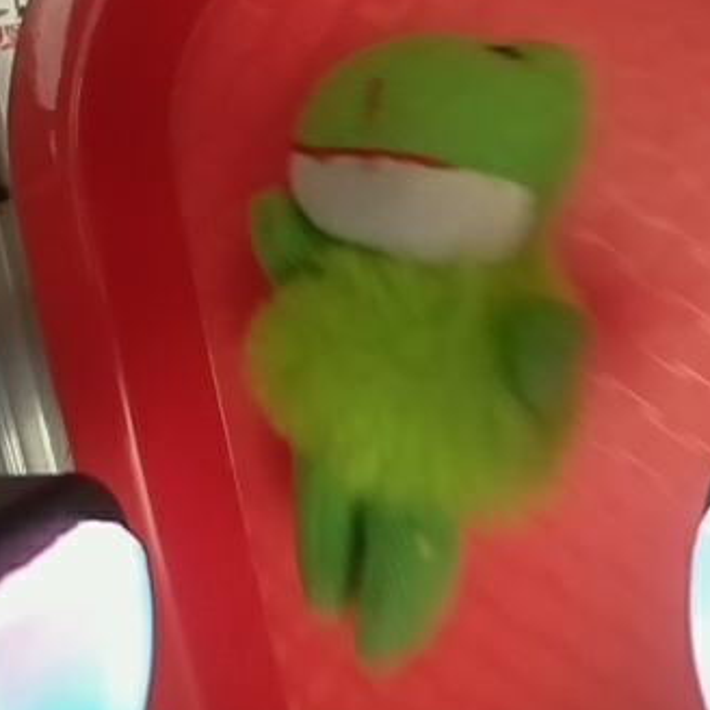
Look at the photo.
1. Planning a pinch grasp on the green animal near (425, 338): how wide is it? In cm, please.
about 4.1 cm
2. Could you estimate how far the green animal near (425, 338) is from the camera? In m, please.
about 0.082 m
